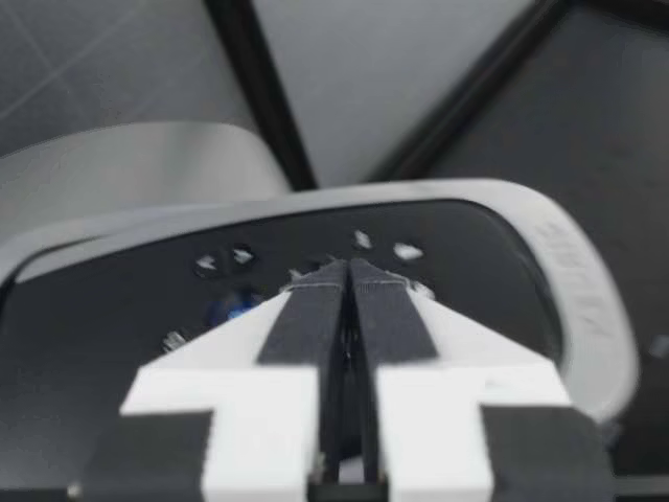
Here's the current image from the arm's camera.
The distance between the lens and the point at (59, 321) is 21.4 cm.
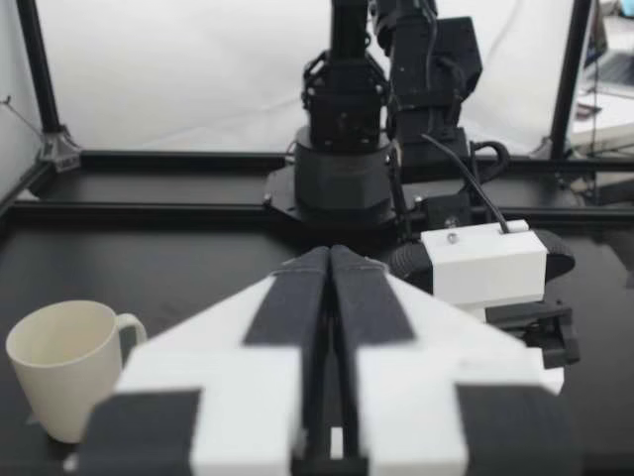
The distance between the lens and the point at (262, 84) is 90.6 cm.
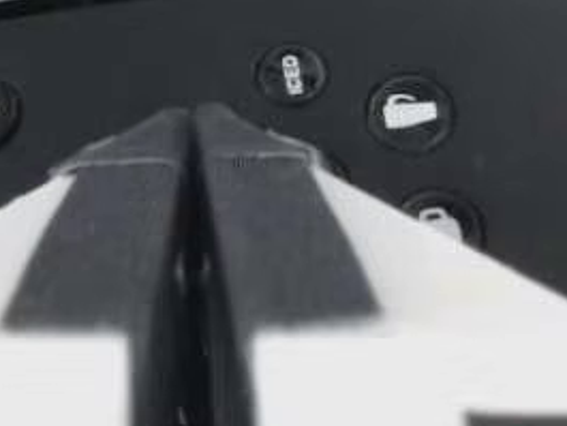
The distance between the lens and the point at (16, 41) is 16.9 cm.
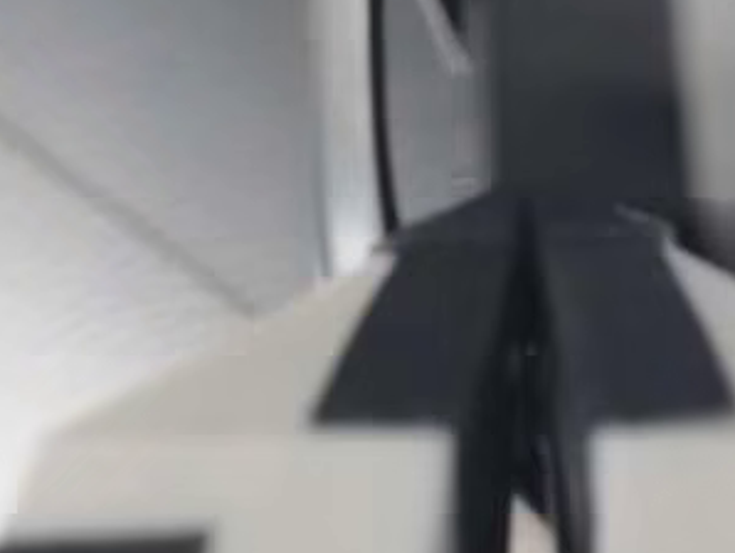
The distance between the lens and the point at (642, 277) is 9.4 cm.
